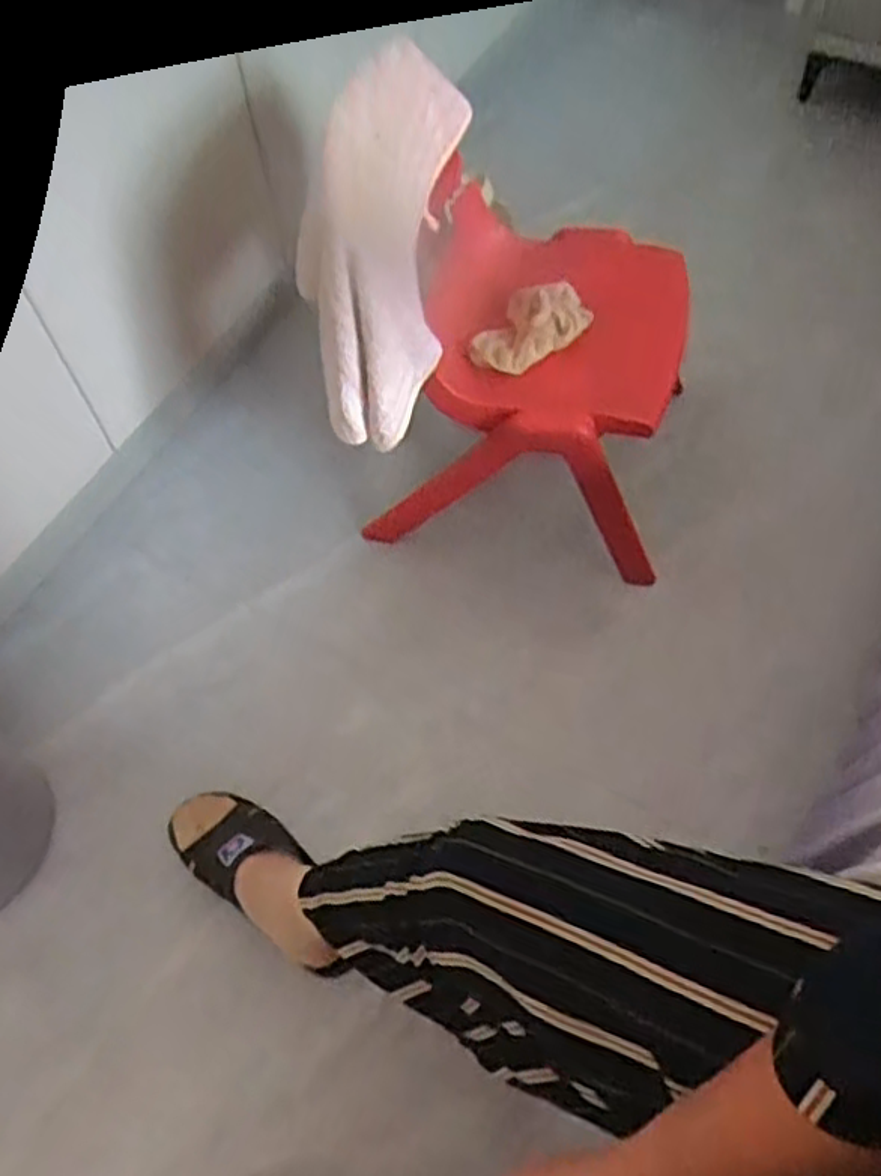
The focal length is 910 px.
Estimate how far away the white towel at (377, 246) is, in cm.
89.8
